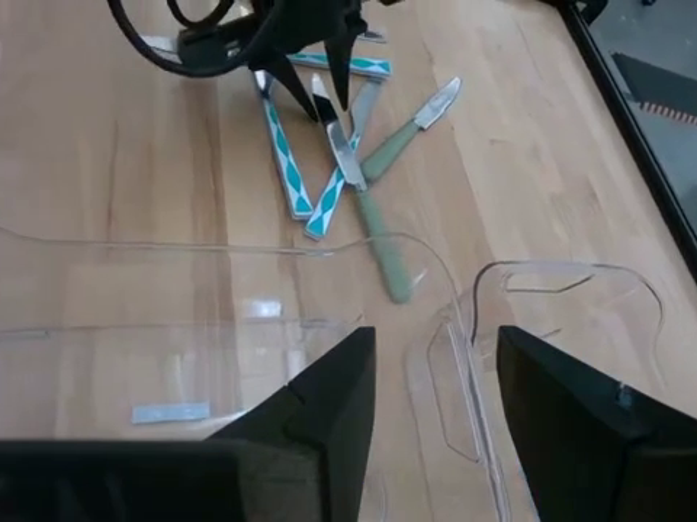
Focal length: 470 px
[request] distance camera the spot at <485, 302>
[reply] 39.6 cm
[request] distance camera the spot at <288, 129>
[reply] 40.1 cm
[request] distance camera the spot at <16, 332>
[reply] 27.0 cm
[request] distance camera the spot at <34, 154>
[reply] 31.7 cm
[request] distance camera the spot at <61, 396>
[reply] 26.3 cm
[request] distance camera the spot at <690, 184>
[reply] 233.6 cm
